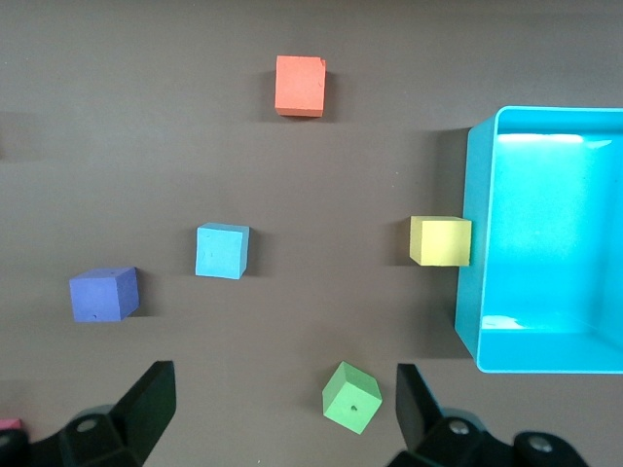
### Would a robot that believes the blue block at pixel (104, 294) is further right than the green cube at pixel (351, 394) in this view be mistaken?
Yes.

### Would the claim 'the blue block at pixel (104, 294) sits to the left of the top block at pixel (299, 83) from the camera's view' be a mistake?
No.

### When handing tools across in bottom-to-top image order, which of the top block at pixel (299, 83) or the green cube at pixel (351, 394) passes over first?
The green cube.

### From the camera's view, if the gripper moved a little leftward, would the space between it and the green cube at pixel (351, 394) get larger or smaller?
Larger.

